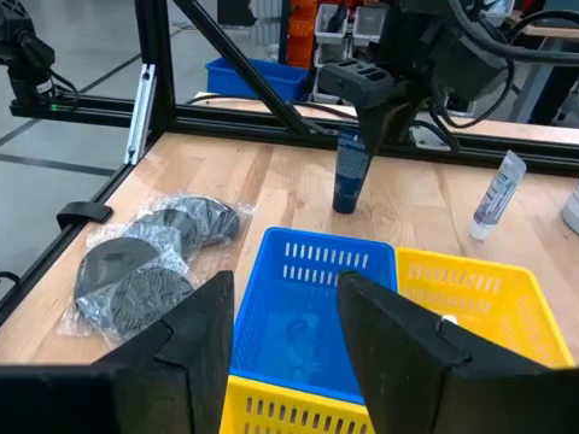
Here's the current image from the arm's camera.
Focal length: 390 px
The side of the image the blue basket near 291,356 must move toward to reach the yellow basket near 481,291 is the right.
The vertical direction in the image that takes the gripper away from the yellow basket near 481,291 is up.
